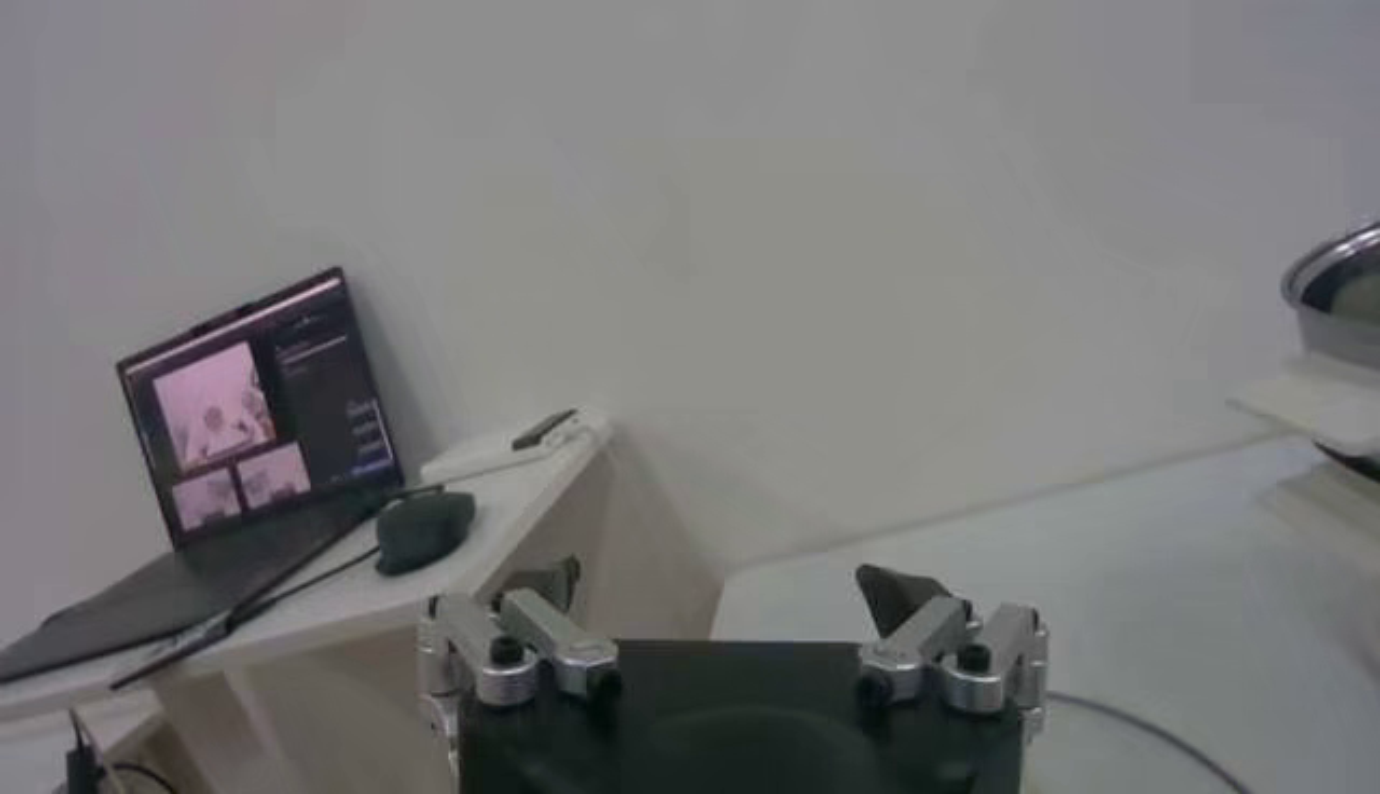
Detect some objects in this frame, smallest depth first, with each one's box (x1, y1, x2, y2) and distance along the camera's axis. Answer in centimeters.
- black computer mouse: [375, 492, 477, 576], 50.9 cm
- black laptop: [0, 268, 403, 682], 83.8 cm

